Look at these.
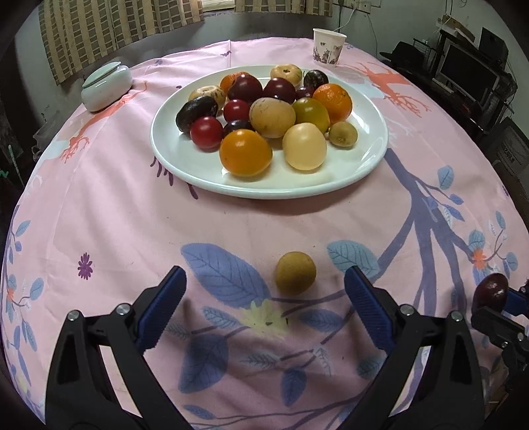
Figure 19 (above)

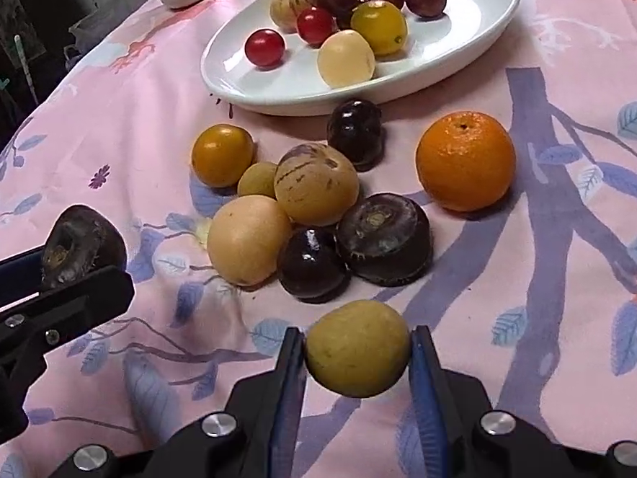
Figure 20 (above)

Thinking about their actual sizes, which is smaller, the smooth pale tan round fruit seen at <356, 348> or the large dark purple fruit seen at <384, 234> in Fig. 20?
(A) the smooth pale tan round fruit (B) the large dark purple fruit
A
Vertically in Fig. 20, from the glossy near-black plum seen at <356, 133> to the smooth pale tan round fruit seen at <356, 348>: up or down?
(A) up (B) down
B
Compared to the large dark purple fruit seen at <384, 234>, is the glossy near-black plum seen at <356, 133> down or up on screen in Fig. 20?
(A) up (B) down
A
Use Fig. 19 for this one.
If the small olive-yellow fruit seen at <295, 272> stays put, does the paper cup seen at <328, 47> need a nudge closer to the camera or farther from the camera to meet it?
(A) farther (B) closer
B
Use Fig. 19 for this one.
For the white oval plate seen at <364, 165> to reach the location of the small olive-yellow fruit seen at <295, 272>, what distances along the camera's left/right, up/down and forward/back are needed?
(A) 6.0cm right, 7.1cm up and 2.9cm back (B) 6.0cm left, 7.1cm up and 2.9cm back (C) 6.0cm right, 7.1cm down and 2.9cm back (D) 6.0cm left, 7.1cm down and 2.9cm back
D
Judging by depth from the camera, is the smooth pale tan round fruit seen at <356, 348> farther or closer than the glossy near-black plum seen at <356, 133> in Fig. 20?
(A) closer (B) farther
A
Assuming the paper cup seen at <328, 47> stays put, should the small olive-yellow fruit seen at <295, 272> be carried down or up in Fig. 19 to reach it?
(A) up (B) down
A
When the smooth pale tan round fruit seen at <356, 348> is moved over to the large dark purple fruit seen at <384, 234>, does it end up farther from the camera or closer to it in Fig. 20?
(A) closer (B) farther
B
